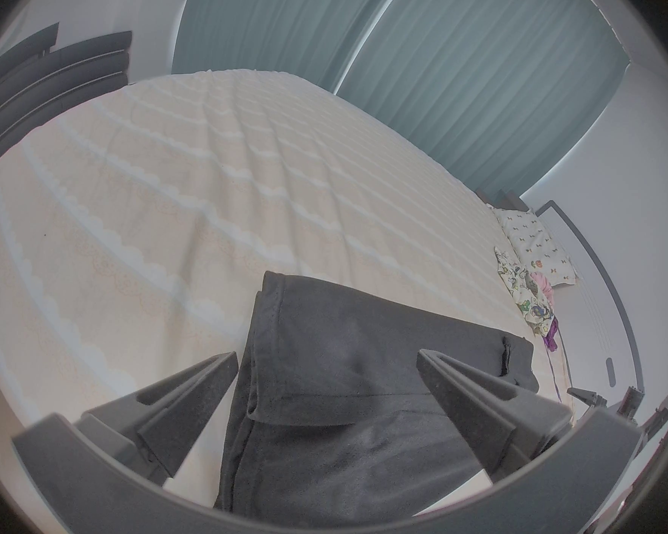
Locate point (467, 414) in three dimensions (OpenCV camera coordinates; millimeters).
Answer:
(48, 53, 52)

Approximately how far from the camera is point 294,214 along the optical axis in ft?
0.72

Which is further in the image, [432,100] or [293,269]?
[432,100]

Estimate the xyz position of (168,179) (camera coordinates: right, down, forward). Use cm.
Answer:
(-17.9, -9.4, 16.0)

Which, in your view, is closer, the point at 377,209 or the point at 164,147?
the point at 164,147

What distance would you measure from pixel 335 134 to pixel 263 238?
41.5 centimetres

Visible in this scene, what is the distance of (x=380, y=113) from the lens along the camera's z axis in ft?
3.83

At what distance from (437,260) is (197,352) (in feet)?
1.19

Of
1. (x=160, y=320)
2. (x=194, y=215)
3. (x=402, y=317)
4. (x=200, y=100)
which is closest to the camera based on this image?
(x=160, y=320)

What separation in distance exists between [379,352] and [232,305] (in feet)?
0.42

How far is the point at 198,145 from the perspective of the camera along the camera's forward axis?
20.3 centimetres

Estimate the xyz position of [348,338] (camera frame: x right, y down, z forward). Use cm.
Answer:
(1.2, 5.8, 15.4)

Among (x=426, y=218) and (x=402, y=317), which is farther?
(x=426, y=218)

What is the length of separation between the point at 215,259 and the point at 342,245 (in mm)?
136

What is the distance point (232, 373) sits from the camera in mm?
88

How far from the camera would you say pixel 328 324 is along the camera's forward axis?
0.15 m

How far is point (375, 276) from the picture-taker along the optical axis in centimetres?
23.0

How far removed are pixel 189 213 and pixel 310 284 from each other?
0.443 ft

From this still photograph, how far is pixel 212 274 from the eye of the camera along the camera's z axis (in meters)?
0.14

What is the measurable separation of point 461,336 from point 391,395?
154 millimetres

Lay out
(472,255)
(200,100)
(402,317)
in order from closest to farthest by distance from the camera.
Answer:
(402,317), (200,100), (472,255)

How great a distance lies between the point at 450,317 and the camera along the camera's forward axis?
0.27 m

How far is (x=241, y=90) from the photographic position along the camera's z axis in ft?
1.25
